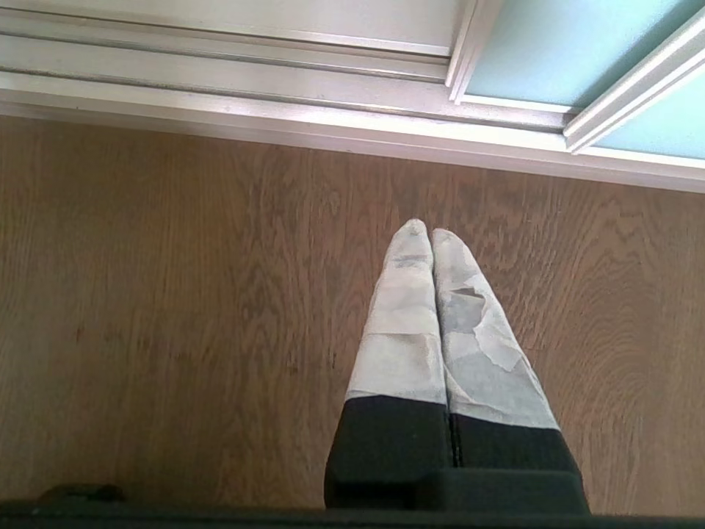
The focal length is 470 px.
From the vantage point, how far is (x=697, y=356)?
59.9 cm

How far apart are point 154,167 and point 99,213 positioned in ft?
0.30

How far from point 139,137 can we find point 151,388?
1.054 ft

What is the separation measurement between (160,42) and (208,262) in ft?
0.86

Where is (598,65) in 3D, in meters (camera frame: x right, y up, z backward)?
(0.220, 0.179, -0.404)

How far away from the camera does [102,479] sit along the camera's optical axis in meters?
0.61

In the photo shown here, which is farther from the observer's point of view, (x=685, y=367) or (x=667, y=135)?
(x=685, y=367)

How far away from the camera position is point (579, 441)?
0.60 metres

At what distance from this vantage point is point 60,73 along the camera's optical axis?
55.5 cm

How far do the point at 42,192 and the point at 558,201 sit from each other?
2.189ft

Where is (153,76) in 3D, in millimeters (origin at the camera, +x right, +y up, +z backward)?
(-226, 215, -548)

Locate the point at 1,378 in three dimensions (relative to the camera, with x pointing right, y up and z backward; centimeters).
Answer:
(-44.5, -14.5, -62.2)

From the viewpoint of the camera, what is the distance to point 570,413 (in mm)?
602

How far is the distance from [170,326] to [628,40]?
0.58 metres

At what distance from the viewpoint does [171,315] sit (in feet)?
2.02

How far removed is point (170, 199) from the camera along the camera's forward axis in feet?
2.03

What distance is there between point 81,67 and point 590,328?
69.6 cm

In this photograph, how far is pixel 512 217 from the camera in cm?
60.2

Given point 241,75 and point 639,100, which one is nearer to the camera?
point 639,100

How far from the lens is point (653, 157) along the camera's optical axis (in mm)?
510
